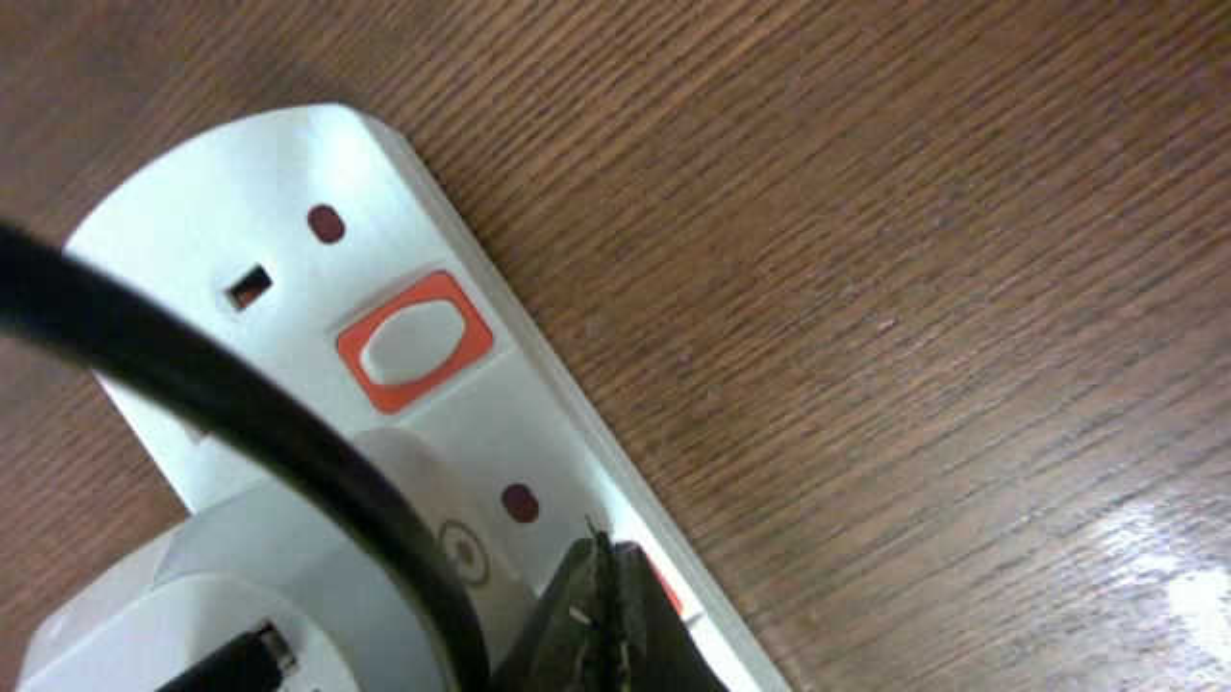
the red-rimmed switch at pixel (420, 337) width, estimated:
0.6 inches
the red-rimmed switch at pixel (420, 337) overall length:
0.9 inches
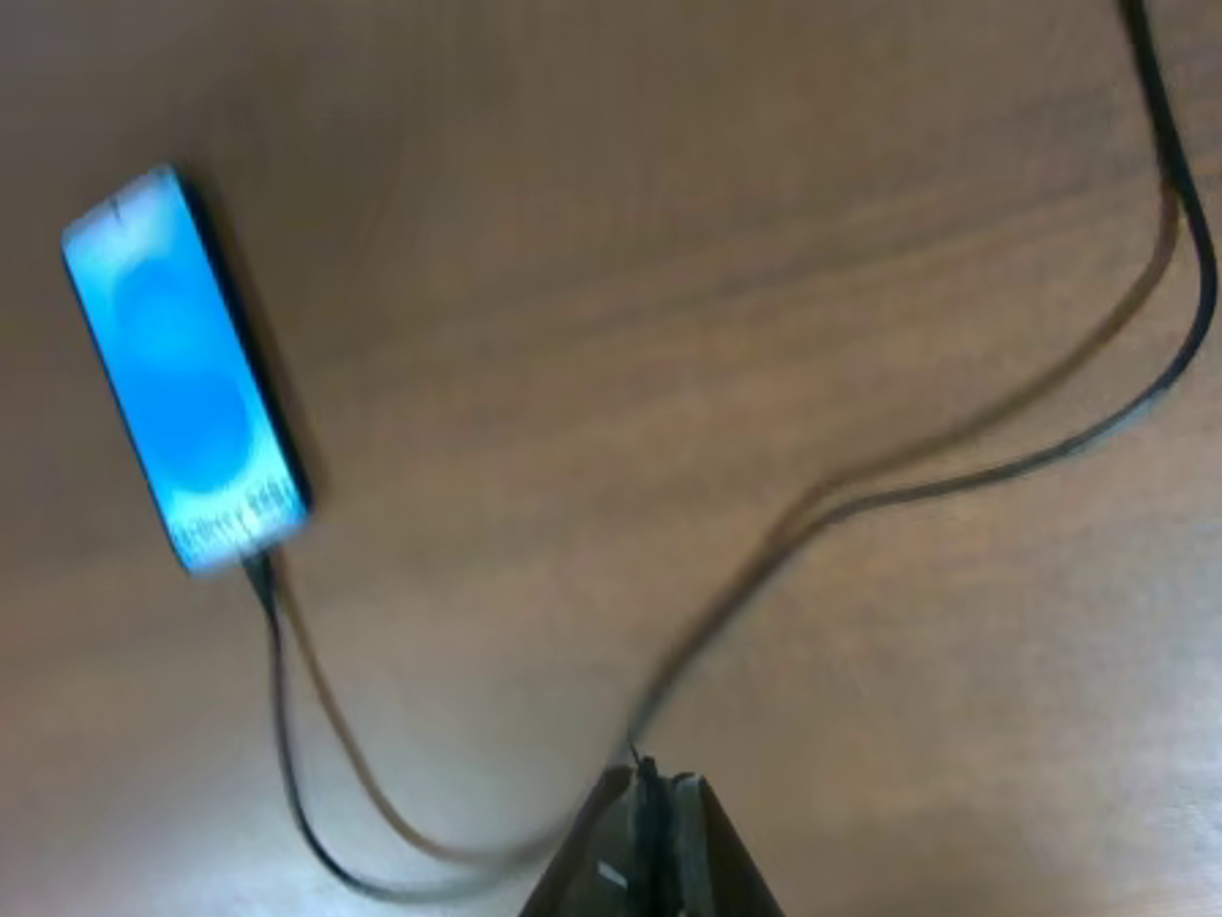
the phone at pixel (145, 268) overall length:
6.8 inches
